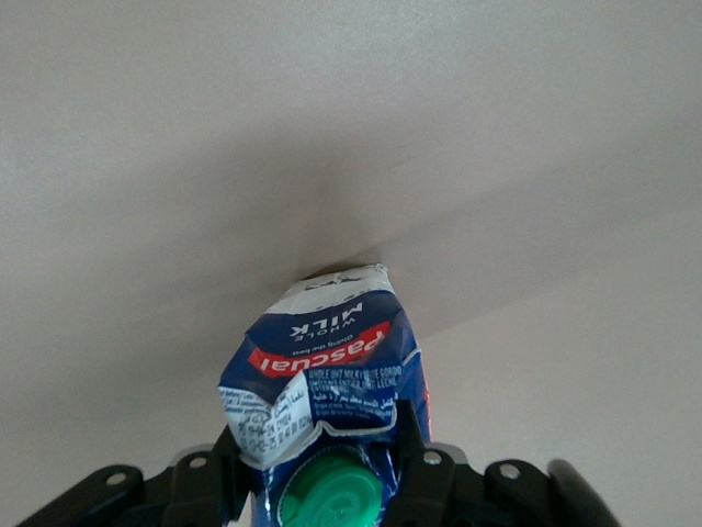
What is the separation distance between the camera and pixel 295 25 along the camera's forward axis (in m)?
0.253

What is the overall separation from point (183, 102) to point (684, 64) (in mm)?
320

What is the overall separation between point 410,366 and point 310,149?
0.601 feet

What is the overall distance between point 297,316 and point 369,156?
0.138m

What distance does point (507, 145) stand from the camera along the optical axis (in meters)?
0.284

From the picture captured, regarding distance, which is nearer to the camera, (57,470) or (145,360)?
(145,360)

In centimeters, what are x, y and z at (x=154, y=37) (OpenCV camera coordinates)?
(-12.0, -13.6, 25.2)

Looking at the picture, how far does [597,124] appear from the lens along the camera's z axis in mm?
281

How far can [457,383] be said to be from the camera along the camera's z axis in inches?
13.99

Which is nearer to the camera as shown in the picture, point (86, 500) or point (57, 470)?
point (86, 500)

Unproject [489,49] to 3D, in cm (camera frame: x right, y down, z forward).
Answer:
(8.4, -13.4, 26.1)

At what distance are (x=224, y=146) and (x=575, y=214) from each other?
9.80 inches

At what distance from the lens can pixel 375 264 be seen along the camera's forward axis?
0.310m

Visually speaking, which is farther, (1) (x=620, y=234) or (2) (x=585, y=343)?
(2) (x=585, y=343)

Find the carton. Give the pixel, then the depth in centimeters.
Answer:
[323,369], 12.5 centimeters

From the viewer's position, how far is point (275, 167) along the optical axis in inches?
11.16

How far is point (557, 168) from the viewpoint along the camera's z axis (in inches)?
11.44

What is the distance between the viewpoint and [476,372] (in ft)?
1.154
